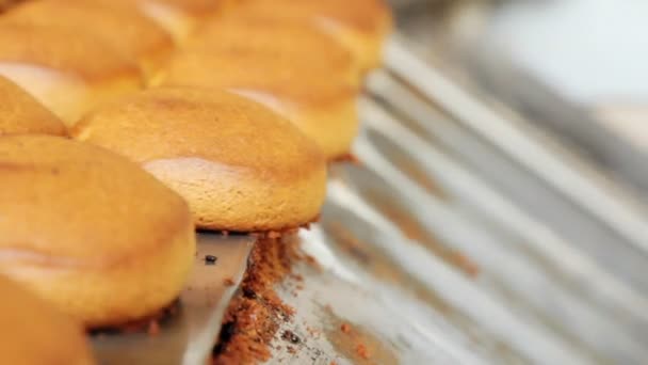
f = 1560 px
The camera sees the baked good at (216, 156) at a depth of 43.1 cm.
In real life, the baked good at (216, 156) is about 6.8 cm long.
